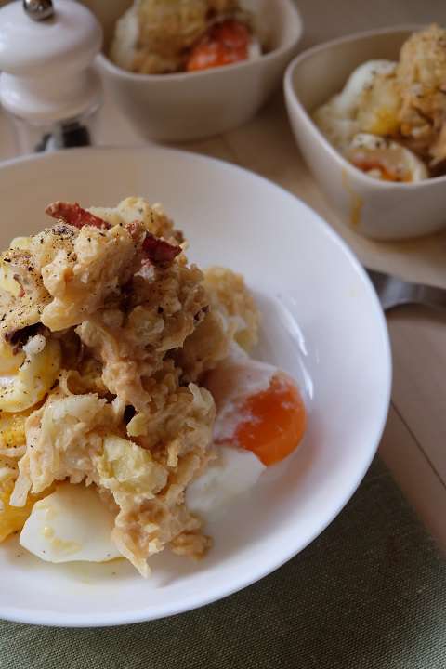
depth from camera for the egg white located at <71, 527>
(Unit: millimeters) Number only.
405
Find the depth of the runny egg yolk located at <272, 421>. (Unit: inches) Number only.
17.4
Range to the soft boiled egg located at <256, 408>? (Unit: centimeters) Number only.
44.0
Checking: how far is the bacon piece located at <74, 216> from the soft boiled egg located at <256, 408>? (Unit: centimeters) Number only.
10.5
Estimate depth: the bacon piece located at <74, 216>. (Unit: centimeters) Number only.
43.0
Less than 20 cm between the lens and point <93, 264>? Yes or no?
no
